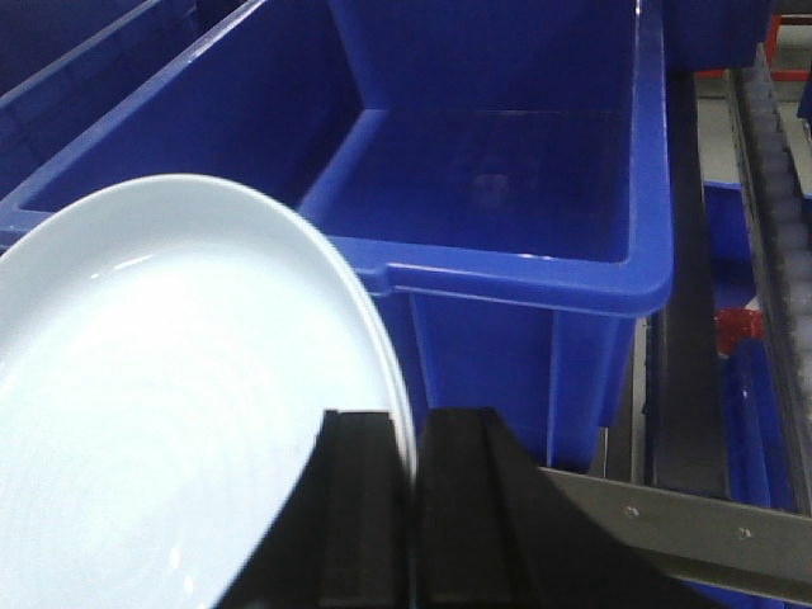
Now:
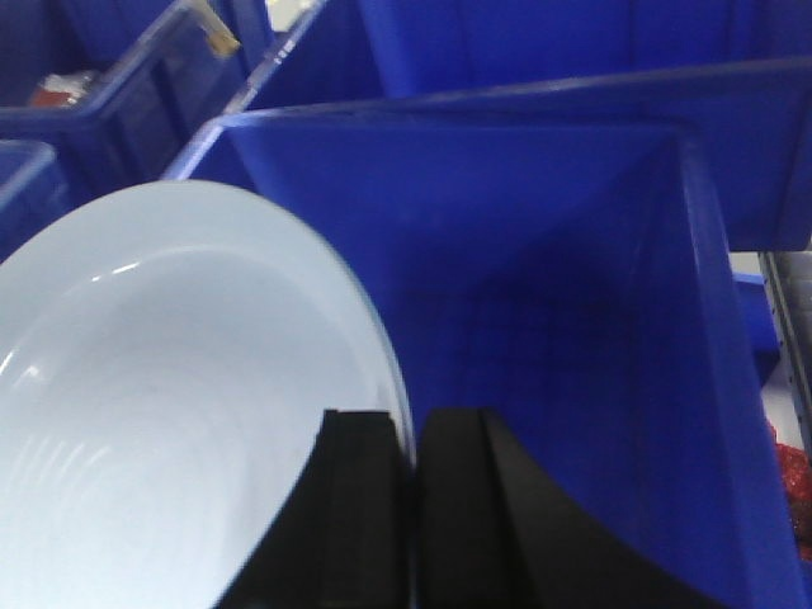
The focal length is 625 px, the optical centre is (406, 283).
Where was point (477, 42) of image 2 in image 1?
out of view
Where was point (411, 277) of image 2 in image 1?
[447, 94]
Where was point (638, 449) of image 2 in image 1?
[610, 179]
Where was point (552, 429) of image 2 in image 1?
[548, 177]
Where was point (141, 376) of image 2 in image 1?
out of view
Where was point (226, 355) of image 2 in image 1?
out of view
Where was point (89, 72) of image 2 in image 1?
out of view
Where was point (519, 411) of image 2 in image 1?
[524, 169]
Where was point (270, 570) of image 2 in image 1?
on the gripper
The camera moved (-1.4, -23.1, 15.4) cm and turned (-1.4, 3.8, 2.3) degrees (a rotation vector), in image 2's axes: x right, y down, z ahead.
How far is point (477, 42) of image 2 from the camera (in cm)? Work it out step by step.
Match in image 1: out of view, so can't triangulate
Depth by eye ≈ 77.9 cm
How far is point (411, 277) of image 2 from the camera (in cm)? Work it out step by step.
Match in image 1: (447, 94)
Lens distortion: small
With the camera's turn undone = (447, 94) rotated by (1.4, -3.8, -2.3) degrees = (398, 77)
Shift in y = 77 - 277 = -200 px
Pixels from centre = 77 - 283 = -206 px
Depth = (focal length * move down - pixels from centre * move ahead) / shift = (625 * (-23.1) - (-206) * 15.4) / (-200) = (-14437.5 - (-3172.4)) / (-200) = -11265.1 / (-200) = 56.3 cm
